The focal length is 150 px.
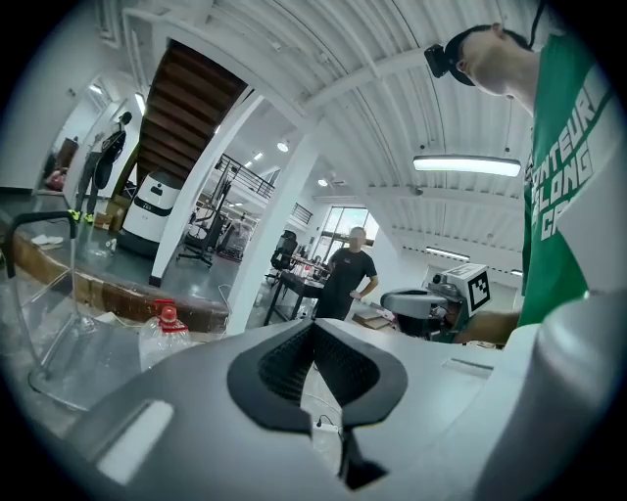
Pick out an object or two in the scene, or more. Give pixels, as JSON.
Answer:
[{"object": "jug", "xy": [165, 333]}]

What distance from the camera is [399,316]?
0.212 m

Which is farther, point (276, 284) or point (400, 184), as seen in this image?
point (276, 284)

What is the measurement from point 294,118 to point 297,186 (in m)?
0.931

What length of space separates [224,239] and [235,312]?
283.1cm

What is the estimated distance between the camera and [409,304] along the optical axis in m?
0.193

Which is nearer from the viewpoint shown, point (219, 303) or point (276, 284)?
point (219, 303)

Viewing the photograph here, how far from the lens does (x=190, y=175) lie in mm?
1035

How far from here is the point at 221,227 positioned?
3.465 meters

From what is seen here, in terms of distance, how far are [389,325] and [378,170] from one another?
4497 mm

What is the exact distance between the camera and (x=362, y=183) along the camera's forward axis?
2499 mm

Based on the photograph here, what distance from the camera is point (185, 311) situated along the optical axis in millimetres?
1043

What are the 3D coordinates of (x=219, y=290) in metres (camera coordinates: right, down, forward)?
(-1.190, 0.543, 1.667)

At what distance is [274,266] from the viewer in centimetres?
307.8

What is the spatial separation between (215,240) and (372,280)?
12.134 ft

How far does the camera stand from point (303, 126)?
159.9cm

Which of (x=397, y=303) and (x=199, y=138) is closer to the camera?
(x=397, y=303)

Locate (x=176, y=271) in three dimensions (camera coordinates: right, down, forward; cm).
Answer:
(-174.5, 30.7, 148.8)
